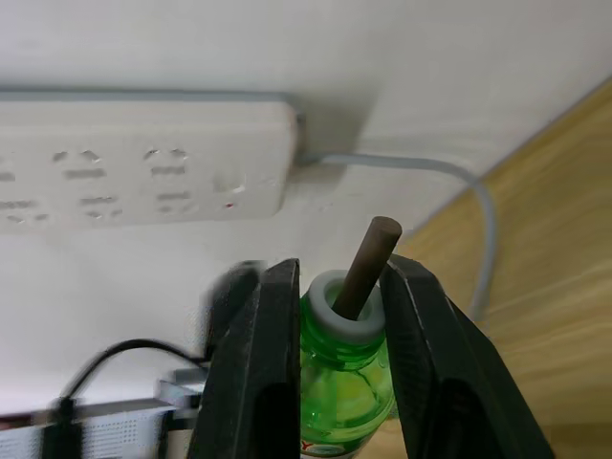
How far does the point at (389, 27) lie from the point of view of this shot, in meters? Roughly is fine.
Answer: About 0.20 m from the camera.
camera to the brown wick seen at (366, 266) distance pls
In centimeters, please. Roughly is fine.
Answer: It's 8 cm away.
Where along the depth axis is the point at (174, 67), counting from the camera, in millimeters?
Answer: Roughly 194 mm.
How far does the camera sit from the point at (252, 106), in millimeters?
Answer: Close to 207 mm.
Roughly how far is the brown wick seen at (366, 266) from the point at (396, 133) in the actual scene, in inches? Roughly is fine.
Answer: Just about 8 in.
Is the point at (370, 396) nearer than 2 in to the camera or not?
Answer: nope
